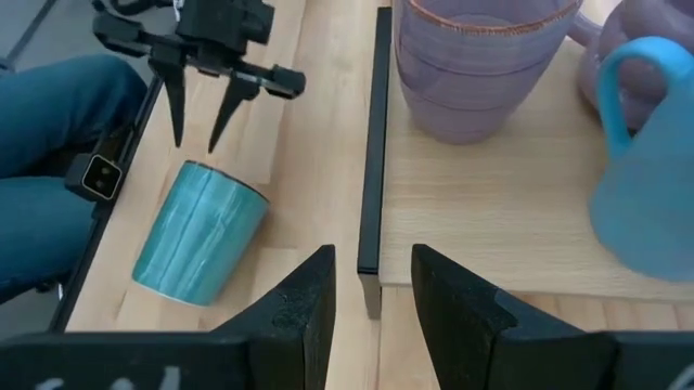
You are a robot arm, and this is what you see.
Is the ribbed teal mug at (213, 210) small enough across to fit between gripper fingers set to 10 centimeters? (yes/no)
Yes.
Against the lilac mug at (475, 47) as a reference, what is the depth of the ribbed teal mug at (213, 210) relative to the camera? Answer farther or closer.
farther
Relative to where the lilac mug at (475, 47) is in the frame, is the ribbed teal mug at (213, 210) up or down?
down
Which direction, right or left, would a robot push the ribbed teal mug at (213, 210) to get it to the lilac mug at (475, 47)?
right
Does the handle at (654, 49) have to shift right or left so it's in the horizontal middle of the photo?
left
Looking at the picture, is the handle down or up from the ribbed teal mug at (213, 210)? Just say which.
up
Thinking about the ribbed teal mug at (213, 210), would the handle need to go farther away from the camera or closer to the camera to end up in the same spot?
farther
